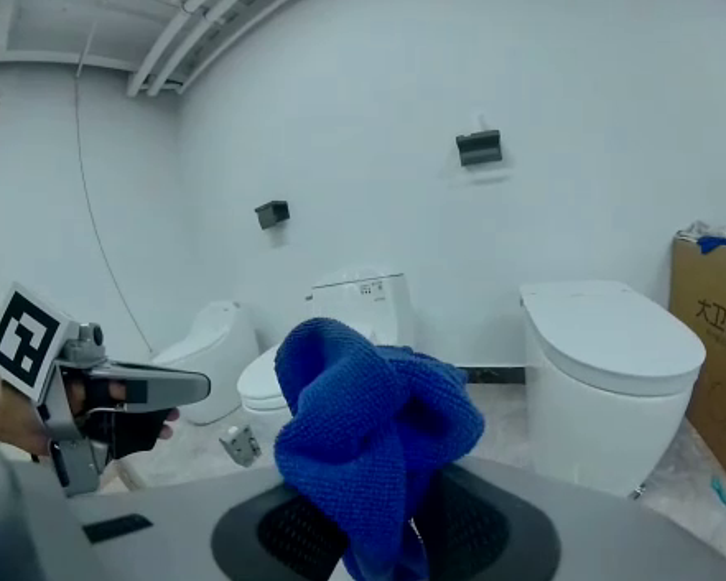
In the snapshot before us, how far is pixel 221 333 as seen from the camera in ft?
4.38

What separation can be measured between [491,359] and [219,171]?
6.882 ft

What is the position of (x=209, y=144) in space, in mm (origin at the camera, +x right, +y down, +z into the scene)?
(-1139, -1111, 1662)

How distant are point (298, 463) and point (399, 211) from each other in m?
1.17

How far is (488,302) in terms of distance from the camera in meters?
1.02

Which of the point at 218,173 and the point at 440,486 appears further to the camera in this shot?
the point at 218,173

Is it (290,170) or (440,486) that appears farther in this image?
(290,170)

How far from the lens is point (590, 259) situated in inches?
30.73

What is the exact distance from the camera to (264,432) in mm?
561

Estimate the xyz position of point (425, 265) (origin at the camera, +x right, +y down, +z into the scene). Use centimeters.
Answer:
(28.4, -11.8, 112.9)

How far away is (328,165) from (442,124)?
1.919 feet

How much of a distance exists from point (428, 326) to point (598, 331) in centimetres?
81.9

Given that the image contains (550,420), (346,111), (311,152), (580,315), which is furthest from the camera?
(311,152)

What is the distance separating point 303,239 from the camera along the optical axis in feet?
4.67

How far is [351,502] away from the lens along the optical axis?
5.7 centimetres

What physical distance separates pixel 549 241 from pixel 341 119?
3.675ft

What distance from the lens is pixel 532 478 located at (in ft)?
0.19

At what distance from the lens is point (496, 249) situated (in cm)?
96.7

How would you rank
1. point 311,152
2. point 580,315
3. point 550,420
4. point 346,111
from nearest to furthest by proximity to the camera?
point 550,420, point 580,315, point 346,111, point 311,152

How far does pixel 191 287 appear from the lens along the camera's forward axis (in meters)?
1.93

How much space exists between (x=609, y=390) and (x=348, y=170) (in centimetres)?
129.9

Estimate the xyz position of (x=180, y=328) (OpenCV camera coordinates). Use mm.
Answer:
(-1479, 252, 1804)

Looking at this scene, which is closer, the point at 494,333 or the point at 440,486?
the point at 440,486
